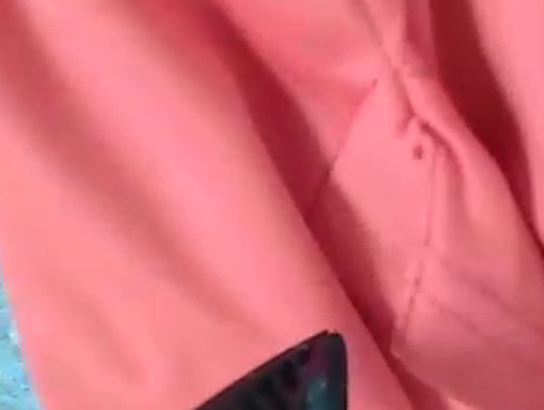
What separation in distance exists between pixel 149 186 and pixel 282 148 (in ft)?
0.082

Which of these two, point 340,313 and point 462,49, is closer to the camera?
point 462,49

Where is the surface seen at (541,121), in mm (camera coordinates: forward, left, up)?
(126, -43, 14)

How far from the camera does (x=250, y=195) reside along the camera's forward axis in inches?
5.74

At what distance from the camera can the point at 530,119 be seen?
0.126 m

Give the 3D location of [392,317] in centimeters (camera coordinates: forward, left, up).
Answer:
(15.2, -2.3, -2.1)

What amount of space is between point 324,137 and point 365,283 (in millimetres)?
29

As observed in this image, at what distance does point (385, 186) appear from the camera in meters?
0.141

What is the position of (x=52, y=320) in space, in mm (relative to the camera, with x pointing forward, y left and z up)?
(177, 44, -24)

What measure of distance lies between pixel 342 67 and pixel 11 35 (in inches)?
2.25

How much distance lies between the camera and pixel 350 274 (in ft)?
0.499

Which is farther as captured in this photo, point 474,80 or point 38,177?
point 38,177

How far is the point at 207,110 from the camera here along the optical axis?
14.2 cm

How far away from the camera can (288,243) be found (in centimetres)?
14.8

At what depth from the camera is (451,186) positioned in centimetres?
13.5

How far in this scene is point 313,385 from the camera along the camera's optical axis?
11.8cm

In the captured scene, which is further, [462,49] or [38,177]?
[38,177]

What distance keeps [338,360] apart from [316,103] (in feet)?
0.147

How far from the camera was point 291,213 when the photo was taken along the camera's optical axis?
0.147m

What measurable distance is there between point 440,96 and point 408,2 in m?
0.016
